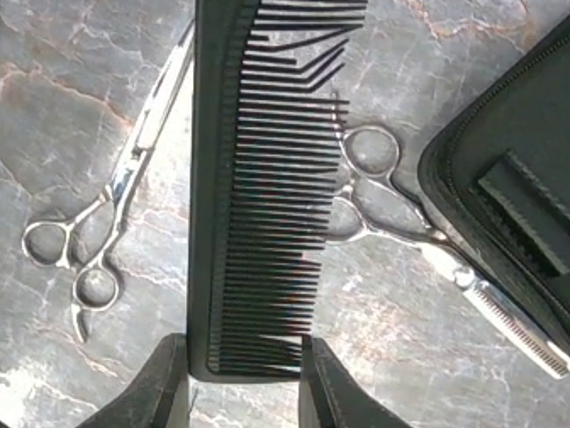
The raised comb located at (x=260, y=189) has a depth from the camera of 5 inches.
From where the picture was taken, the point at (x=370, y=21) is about 11 inches away.
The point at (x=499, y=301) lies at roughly 12 inches from the camera.
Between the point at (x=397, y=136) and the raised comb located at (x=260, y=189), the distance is 7 inches.
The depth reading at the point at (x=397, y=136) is 12 inches.
